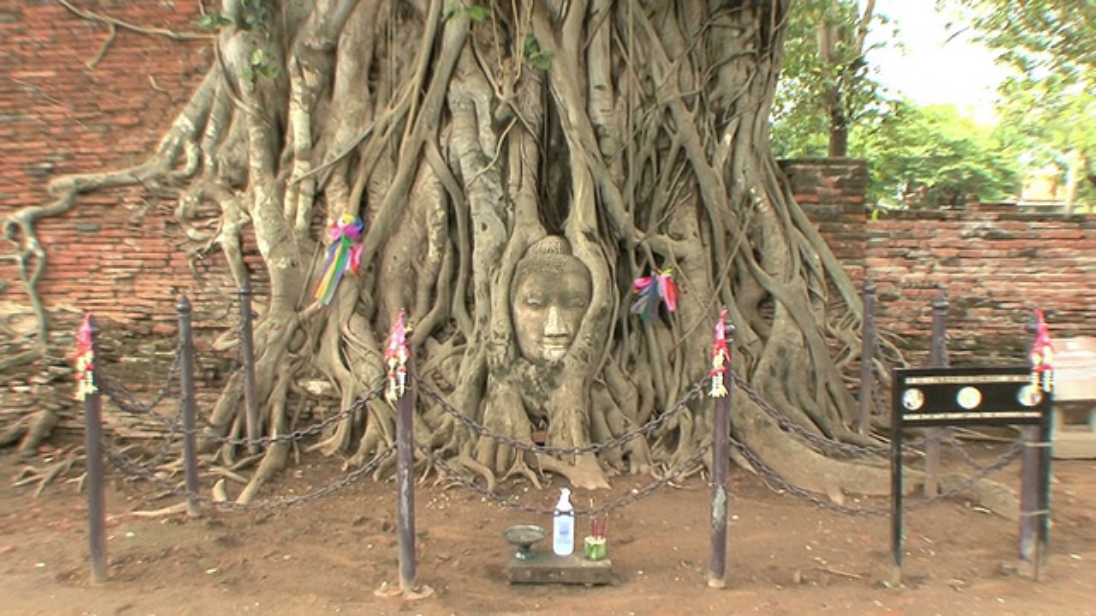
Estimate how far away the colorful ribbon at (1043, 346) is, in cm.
358.8
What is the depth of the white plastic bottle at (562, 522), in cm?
372.1
